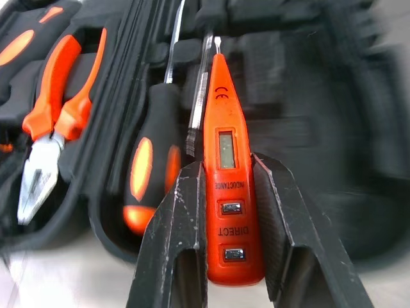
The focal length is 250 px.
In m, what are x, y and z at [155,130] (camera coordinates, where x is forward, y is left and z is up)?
(0.125, 0.025, 0.012)

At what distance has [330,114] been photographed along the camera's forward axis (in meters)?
0.123

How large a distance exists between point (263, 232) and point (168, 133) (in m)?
0.070

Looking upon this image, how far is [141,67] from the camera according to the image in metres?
0.148

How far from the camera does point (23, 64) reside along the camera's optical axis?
0.179 meters

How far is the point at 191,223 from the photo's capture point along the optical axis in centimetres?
6.1

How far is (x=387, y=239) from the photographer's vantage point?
9.6 cm

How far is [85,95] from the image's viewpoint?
14.9 centimetres

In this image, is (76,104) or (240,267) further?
(76,104)

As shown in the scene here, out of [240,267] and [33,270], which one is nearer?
[240,267]

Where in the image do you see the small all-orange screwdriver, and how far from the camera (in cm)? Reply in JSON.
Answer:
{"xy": [225, 161], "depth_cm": 9.0}

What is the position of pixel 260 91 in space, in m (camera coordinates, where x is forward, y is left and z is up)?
(0.130, -0.028, 0.033)

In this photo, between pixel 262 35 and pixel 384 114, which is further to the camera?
pixel 262 35

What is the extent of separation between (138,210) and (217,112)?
0.053 meters

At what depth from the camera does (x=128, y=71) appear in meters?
0.146

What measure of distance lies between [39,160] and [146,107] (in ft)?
0.217

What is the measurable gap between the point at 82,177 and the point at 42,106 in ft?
0.218

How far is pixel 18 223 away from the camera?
124 millimetres
